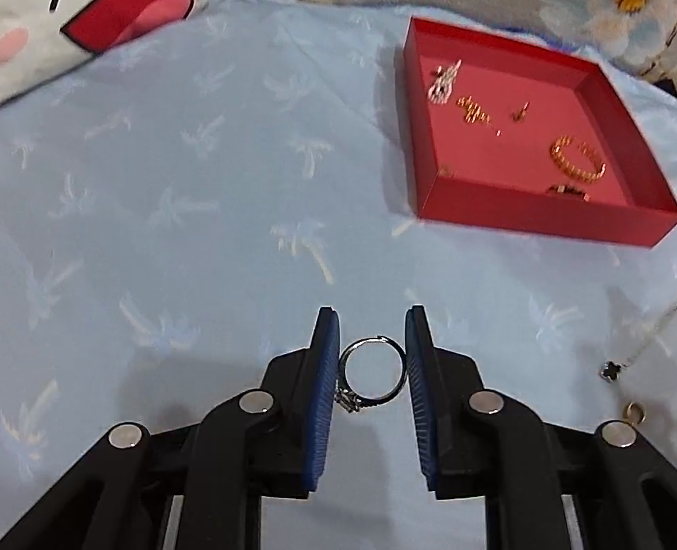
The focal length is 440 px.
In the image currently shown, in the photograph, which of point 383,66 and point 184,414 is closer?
point 184,414

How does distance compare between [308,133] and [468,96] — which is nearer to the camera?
[308,133]

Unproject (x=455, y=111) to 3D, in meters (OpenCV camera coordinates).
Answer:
(0.113, -0.157, 0.389)

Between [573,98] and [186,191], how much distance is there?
0.442 meters

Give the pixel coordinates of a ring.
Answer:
(368, 373)

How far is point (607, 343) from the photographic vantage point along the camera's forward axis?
0.265 m

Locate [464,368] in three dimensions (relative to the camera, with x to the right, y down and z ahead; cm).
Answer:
(2.7, 2.1, 9.2)

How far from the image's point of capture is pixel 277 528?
7.10 inches

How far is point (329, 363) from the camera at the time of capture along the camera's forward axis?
0.325 ft

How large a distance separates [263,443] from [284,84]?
0.368 m

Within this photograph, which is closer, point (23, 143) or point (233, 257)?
point (233, 257)

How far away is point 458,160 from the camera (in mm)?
352

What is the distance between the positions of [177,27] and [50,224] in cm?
27.9

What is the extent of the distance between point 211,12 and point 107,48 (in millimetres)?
129

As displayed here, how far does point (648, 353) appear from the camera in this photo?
26.2 cm

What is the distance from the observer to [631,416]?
231 millimetres

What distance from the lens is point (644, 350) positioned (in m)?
0.264

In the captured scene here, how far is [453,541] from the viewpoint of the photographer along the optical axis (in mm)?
184
